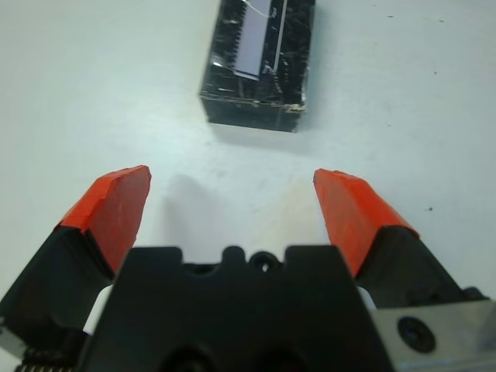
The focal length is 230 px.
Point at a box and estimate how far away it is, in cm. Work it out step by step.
Position in the image: (253, 84)
Endpoints: (208, 58), (308, 66)
Size in the image = √((308 - 208)² + (66 - 58)²) = 100 px
True size ≈ 5.3 cm
Depth = focal length × true size / size in the image = 230 × 5.3 / 100 = 12.2 cm
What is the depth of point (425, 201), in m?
0.13
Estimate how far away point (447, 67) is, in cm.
14.9
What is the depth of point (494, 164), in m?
0.13
